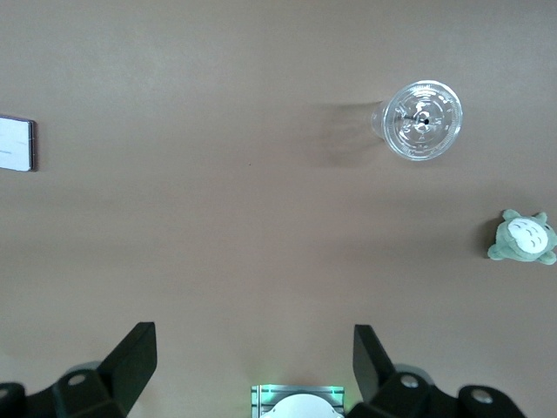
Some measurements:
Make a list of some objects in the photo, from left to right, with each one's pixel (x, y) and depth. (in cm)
- clear plastic cup: [423, 119], 40.4 cm
- green plush toy: [525, 239], 54.5 cm

